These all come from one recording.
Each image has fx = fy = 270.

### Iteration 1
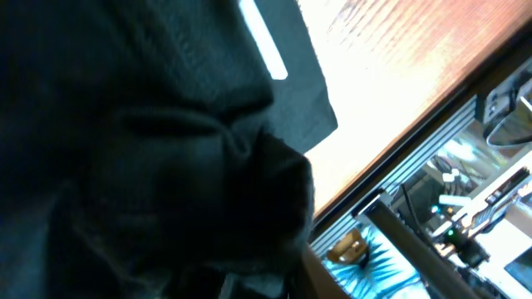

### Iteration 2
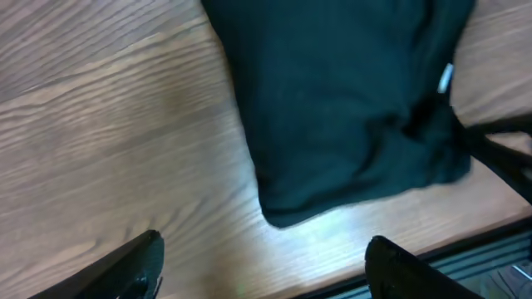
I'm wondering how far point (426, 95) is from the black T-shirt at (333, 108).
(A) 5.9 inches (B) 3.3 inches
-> (B) 3.3 inches
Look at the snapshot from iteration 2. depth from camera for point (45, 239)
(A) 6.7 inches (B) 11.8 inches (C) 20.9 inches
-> (B) 11.8 inches
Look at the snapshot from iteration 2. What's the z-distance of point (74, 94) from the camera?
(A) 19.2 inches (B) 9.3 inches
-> (B) 9.3 inches
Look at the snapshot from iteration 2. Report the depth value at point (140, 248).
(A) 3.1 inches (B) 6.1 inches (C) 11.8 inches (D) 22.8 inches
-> (A) 3.1 inches
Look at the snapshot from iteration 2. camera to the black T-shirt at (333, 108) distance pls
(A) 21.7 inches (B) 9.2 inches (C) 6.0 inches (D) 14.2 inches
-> (B) 9.2 inches
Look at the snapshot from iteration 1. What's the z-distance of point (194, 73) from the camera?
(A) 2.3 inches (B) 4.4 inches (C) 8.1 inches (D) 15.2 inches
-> (B) 4.4 inches
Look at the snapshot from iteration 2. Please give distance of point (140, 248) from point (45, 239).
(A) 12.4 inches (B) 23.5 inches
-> (A) 12.4 inches
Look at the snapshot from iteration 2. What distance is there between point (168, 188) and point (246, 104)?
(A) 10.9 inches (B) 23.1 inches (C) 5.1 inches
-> (C) 5.1 inches
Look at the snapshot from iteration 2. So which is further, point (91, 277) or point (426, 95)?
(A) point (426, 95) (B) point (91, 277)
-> (A) point (426, 95)
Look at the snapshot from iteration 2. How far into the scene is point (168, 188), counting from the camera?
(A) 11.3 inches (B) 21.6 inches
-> (A) 11.3 inches
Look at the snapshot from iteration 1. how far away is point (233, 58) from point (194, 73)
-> 0.7 inches
